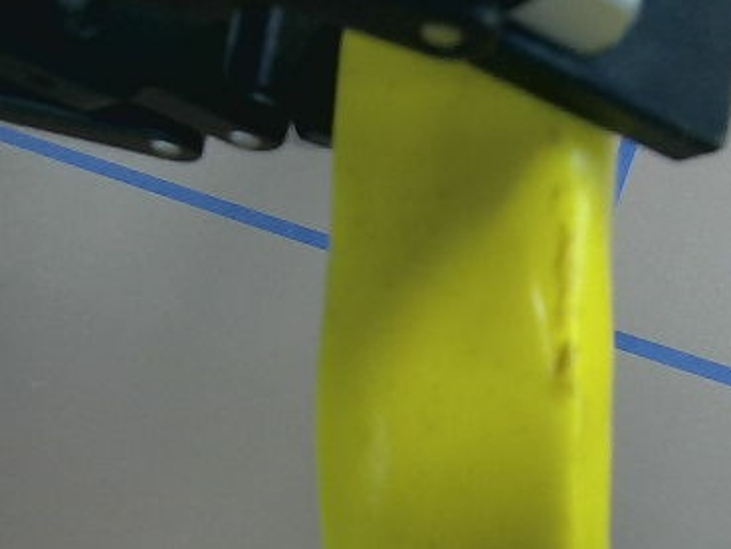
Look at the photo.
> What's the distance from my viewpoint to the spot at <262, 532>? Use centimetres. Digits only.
46.0
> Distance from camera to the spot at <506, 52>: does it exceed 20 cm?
no
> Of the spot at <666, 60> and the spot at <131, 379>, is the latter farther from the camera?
yes
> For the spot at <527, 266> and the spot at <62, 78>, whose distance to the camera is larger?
spot at <62, 78>
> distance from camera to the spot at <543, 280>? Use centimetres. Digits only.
12.3
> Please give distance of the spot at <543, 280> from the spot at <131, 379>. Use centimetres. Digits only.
42.0
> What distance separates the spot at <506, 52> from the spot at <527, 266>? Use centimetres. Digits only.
2.8
